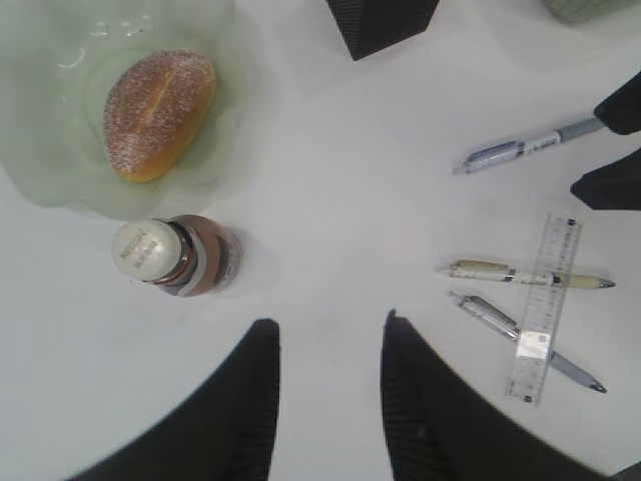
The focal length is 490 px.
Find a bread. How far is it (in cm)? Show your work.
Position in the image: (158, 102)
Edge pixels: (120, 175), (186, 50)
Apparent span = sqrt((186 - 120)^2 + (175 - 50)^2) = 141 px
Physical span: about 11.1 cm
Distance = focal length * physical span / apparent span = 490 * 11.1 / 141 = 38.6 cm
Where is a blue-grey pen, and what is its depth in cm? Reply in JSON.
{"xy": [473, 305], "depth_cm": 41.0}
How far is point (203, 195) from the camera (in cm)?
42.2
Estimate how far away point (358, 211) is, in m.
0.422
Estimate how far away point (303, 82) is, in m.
0.433
